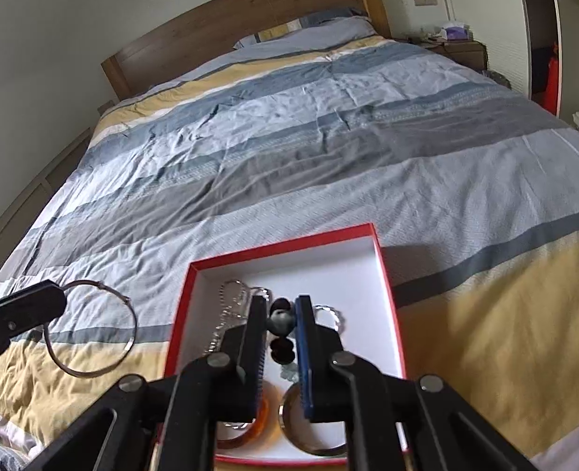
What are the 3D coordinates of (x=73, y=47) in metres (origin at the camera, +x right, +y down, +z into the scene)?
(-1.552, -1.351, 1.303)

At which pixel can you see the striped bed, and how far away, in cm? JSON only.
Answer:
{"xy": [332, 137], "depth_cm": 49.9}

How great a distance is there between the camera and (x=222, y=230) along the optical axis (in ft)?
1.318

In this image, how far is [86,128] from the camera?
178.3 cm

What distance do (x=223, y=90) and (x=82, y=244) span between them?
2.870 feet

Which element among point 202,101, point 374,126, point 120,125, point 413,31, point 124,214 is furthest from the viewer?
point 413,31

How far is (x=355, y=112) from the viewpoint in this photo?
554mm

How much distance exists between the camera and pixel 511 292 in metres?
0.198

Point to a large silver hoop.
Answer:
[93,327]

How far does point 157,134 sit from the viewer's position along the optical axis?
3.206 feet

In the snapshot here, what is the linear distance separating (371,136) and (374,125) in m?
0.046

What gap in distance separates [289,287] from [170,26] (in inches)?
73.21

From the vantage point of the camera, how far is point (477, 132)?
37.7cm

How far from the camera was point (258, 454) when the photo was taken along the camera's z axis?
187 millimetres

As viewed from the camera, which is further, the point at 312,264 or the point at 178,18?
the point at 178,18

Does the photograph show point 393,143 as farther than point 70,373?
Yes

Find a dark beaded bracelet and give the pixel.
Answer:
[280,327]

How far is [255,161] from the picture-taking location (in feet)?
1.713

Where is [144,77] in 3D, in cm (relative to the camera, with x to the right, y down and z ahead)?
(-96.7, -105.6, 154.3)

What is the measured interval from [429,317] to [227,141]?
0.590m

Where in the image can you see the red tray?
[389, 313]
